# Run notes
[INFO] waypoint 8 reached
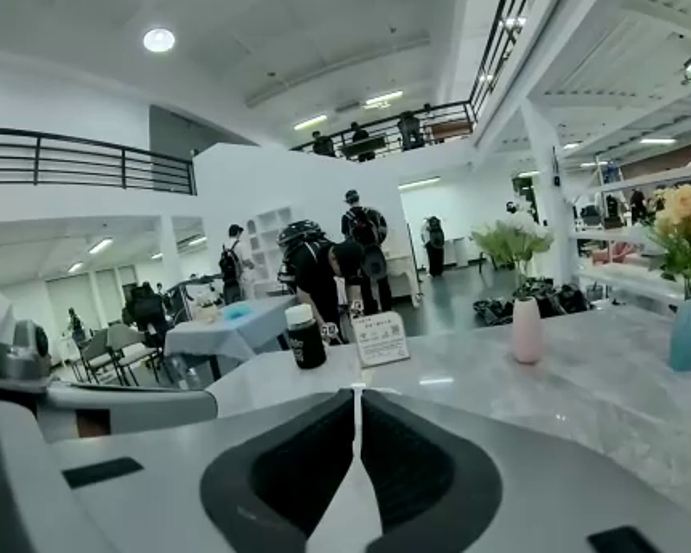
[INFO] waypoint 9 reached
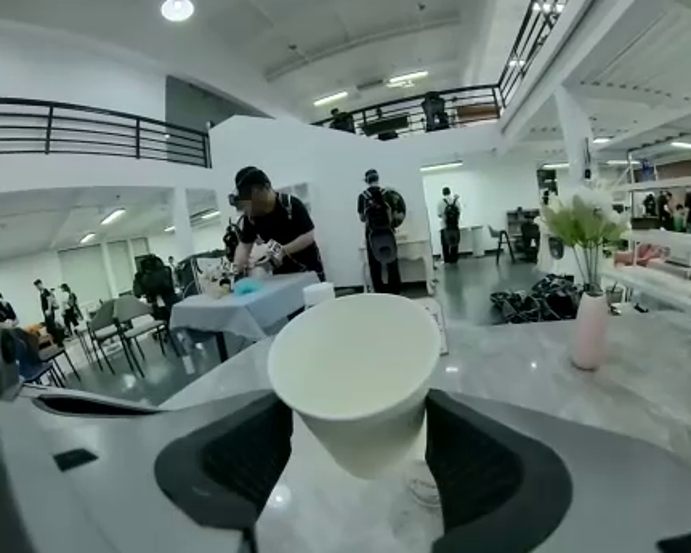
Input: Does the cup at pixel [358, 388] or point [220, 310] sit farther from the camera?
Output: Point [220, 310]
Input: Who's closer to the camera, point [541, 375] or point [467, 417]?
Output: Point [467, 417]
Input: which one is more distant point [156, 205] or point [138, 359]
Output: Point [156, 205]
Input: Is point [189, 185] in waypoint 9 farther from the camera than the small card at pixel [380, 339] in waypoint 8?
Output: Yes
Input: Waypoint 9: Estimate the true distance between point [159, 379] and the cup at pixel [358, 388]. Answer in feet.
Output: 8.7 feet
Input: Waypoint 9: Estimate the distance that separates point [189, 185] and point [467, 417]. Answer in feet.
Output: 16.3 feet
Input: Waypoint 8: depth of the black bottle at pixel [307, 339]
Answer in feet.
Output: 1.9 feet
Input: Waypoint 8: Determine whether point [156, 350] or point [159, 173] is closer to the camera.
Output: Point [156, 350]
